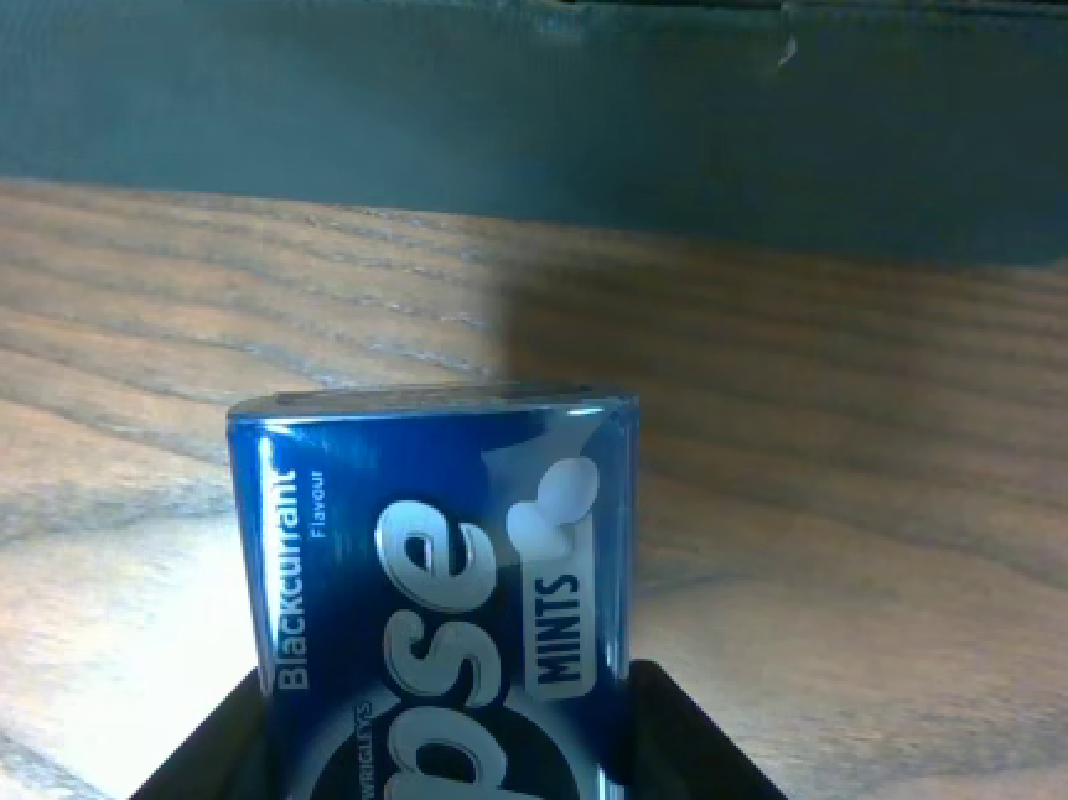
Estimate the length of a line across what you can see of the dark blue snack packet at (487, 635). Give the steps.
Real size ≈ 3.5 cm
Endpoints: (258, 635), (628, 635)
Size in pixels = 628 − 258 = 370 px
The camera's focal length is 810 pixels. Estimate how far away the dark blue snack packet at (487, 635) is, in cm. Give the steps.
Depth = focal length × real size / size in pixels = 810 × 3.5 / 370 = 7.7 cm
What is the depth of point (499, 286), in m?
0.15
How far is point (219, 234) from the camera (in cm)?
15.9
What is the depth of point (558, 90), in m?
0.09
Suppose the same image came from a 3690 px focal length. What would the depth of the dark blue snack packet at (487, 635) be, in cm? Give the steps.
Depth = focal length × real size / size in pixels = 3690 × 3.5 / 370 = 34.9 cm
